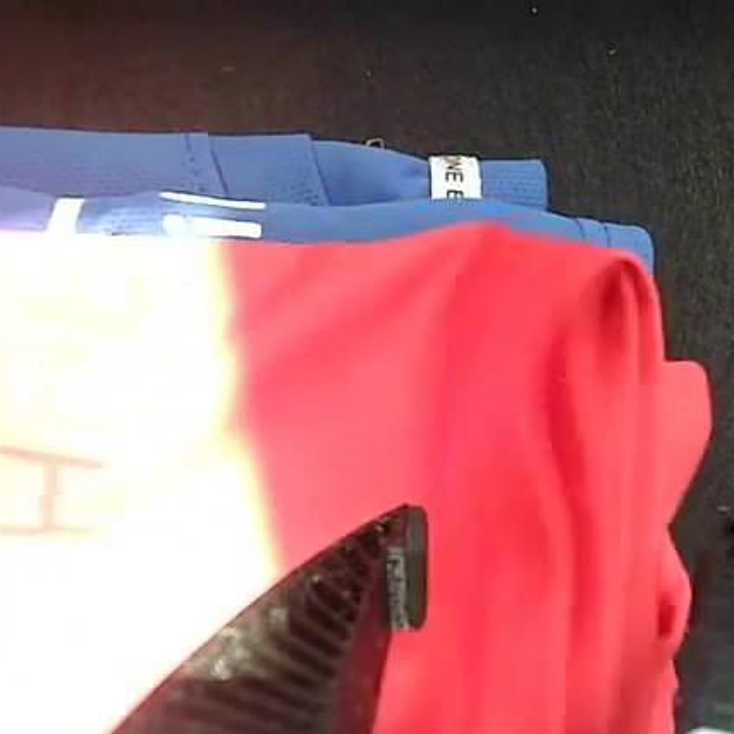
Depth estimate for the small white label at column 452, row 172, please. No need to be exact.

Maybe 0.18 metres.

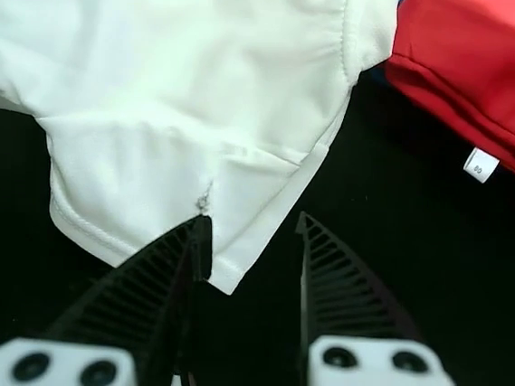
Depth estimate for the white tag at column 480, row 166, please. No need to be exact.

Maybe 0.22 metres.

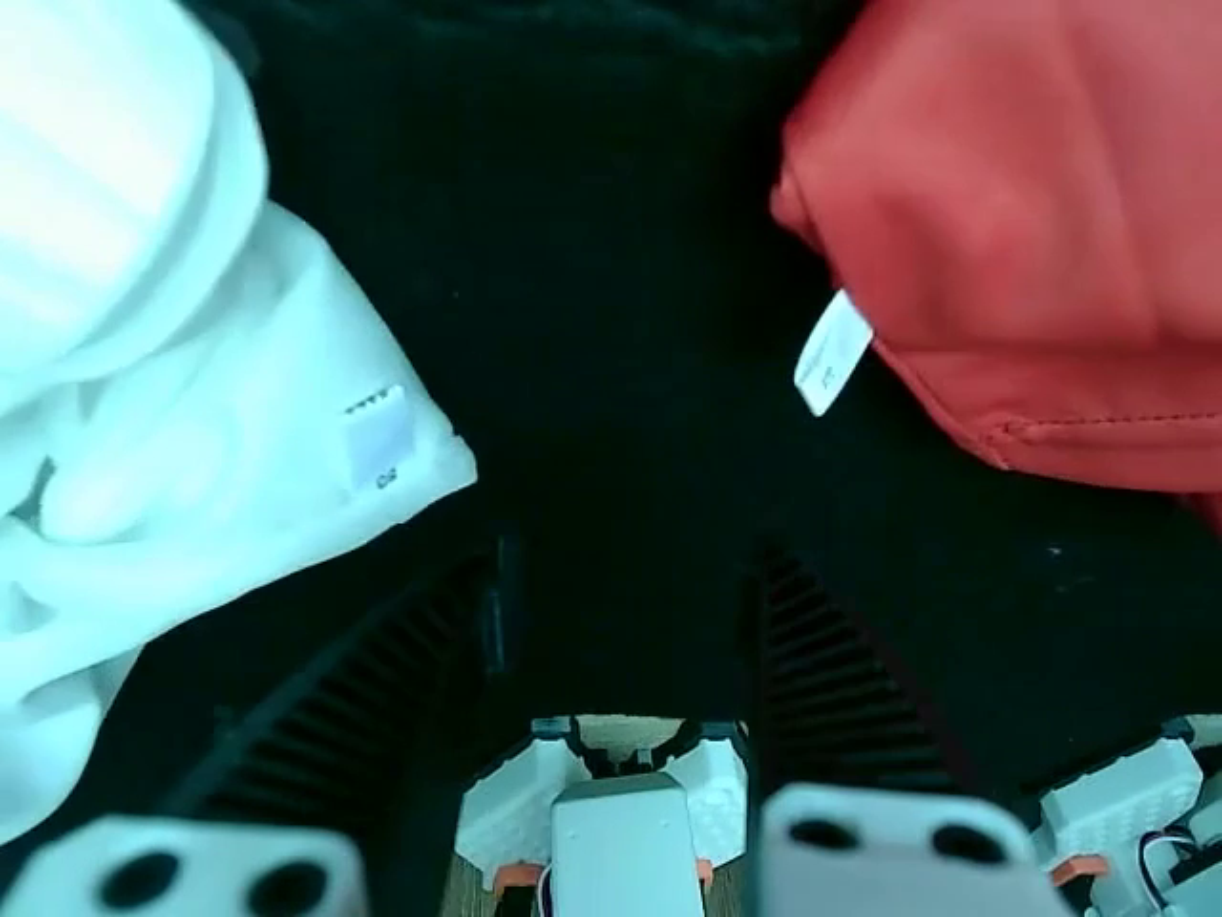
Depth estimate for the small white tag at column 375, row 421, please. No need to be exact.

Maybe 0.14 metres.

